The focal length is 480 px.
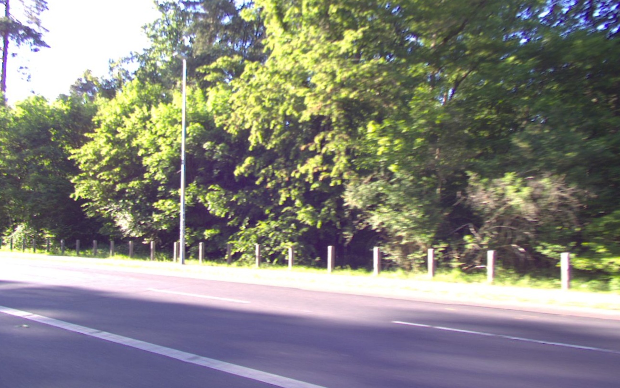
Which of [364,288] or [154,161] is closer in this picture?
[364,288]

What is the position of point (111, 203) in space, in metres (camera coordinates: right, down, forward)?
(-10.14, 0.47, 23.35)

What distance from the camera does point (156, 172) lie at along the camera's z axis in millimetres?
20925

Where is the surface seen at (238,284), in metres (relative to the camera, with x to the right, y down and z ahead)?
(-1.81, 2.22, 11.78)

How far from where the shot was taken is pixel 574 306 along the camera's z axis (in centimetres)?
891

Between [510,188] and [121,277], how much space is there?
11.5 metres

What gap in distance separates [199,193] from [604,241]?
14.6 metres

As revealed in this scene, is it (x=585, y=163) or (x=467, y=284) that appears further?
(x=585, y=163)

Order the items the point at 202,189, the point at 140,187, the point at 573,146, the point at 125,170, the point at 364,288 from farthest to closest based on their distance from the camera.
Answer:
the point at 125,170 > the point at 140,187 > the point at 202,189 > the point at 573,146 > the point at 364,288

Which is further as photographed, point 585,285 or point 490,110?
point 490,110

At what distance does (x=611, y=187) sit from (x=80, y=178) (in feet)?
89.3

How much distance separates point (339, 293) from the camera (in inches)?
408

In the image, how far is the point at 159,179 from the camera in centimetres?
2112

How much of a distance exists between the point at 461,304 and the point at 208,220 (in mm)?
14971

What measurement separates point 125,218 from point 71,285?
11.9m

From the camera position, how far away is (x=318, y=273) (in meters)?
16.8

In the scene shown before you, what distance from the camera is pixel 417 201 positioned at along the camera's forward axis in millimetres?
15522

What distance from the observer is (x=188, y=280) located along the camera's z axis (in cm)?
1278

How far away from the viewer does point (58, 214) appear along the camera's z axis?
28545 millimetres

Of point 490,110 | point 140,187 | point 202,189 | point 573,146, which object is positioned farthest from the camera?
point 140,187

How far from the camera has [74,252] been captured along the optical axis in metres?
28.5

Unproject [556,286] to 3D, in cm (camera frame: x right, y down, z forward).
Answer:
(654, 243, 1345)

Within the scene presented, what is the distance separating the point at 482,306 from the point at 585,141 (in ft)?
25.3
